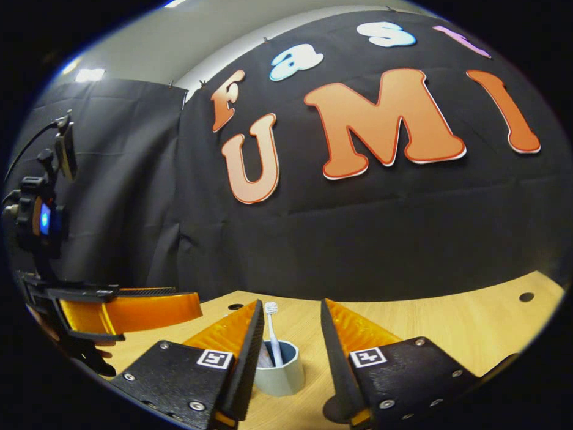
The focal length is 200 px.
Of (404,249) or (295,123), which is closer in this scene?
(404,249)

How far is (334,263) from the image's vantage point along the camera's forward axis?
528mm

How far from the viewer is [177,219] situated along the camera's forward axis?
0.857 metres

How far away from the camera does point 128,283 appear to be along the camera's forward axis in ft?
2.291

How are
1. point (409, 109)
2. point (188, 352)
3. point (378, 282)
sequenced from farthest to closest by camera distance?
1. point (378, 282)
2. point (409, 109)
3. point (188, 352)

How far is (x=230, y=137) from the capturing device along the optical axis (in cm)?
72.9

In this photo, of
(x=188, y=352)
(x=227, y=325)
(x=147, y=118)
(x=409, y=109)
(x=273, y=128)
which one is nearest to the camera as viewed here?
(x=188, y=352)

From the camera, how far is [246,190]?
0.694 metres

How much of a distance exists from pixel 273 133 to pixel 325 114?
194 millimetres

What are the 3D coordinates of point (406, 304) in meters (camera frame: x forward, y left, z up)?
(0.401, -0.321, -0.272)

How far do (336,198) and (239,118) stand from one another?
543 mm

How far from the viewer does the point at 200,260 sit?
798mm

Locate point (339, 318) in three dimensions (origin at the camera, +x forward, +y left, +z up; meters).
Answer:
(0.108, -0.035, -0.077)

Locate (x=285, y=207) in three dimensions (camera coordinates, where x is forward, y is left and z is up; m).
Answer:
(0.598, 0.002, 0.025)

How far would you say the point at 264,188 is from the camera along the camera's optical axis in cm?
63.9

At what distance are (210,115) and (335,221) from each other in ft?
2.770

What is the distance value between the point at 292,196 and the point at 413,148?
36.8 cm

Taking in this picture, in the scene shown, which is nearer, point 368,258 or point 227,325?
point 227,325

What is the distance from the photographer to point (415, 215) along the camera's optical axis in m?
0.379

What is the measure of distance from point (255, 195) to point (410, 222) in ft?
1.610

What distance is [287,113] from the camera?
1.780 ft

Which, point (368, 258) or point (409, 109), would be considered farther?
point (368, 258)

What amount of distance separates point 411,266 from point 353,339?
0.426 m
